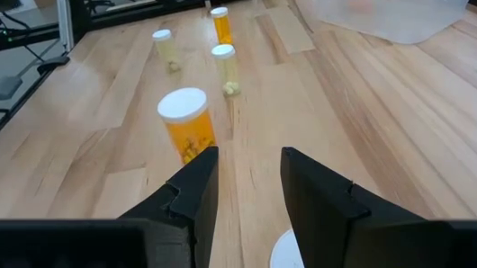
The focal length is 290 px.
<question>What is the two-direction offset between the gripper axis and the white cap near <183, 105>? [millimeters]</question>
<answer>Move 49 millimetres left and 33 millimetres down.</answer>
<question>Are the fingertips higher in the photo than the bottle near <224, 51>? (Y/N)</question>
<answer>N.</answer>
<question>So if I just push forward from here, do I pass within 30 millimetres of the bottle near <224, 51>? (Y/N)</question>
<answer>Y</answer>
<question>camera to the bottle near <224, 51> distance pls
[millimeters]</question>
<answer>Maybe 337 millimetres.</answer>
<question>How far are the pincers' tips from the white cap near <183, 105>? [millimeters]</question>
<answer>I estimate 156 millimetres.</answer>
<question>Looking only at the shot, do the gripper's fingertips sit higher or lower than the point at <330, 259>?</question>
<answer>In the shot, the gripper's fingertips appear higher than the point at <330, 259>.</answer>
